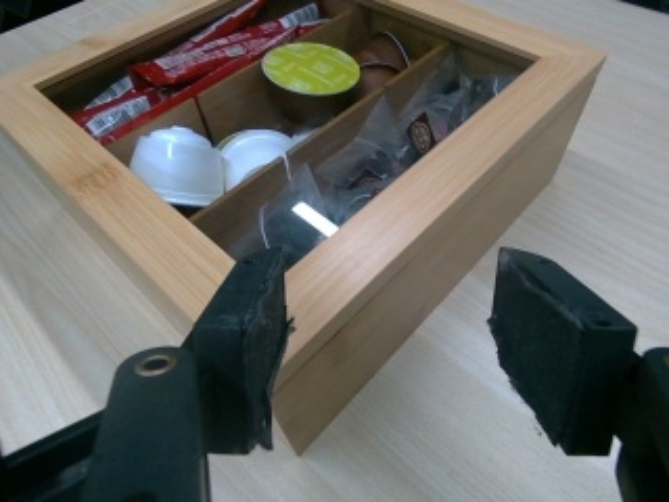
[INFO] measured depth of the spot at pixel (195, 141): 215mm
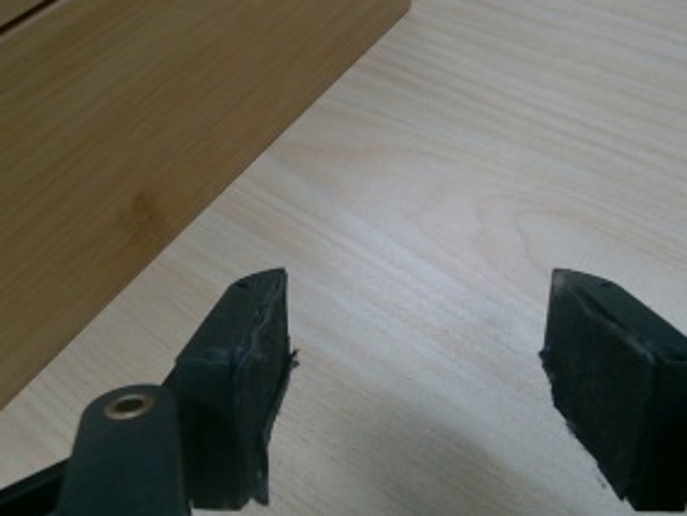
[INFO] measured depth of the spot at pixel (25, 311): 130mm
